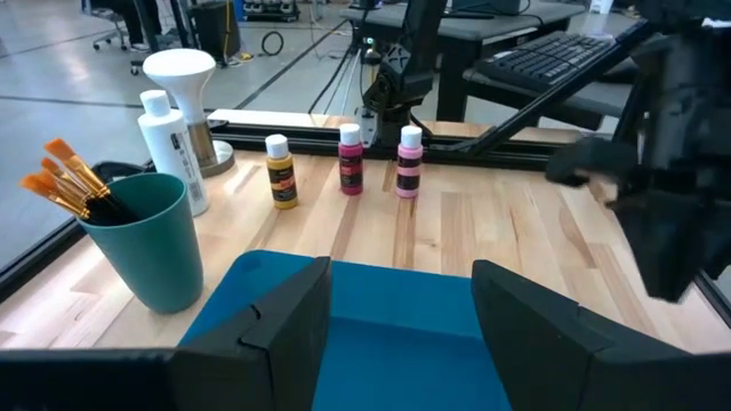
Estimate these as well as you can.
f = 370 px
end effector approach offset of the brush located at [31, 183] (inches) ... 6.3
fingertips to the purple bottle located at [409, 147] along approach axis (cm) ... 39.4
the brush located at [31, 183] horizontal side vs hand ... left
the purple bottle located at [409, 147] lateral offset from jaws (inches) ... 1.7 to the right
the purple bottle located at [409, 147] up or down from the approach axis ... down
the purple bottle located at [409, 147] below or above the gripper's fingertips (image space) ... above
